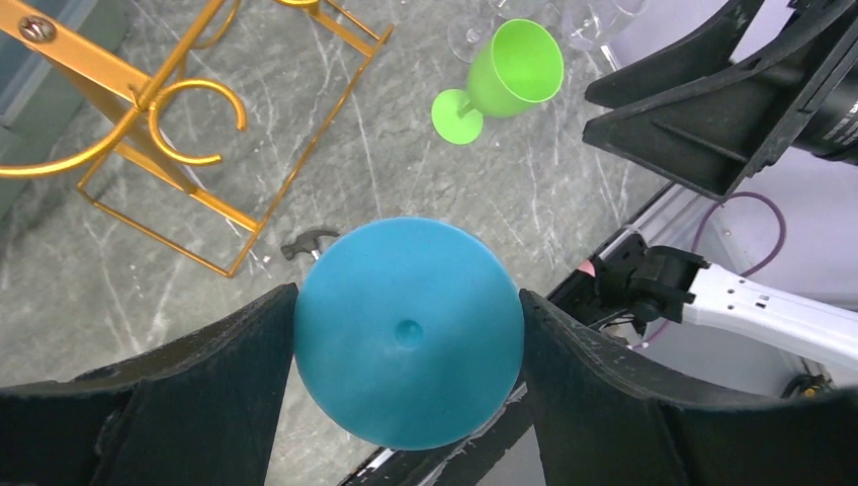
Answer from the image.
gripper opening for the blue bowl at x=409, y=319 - 7.2 cm
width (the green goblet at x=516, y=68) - 7.0 cm
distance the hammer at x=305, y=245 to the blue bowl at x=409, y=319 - 37.6 cm
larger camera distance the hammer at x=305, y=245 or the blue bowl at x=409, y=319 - the hammer
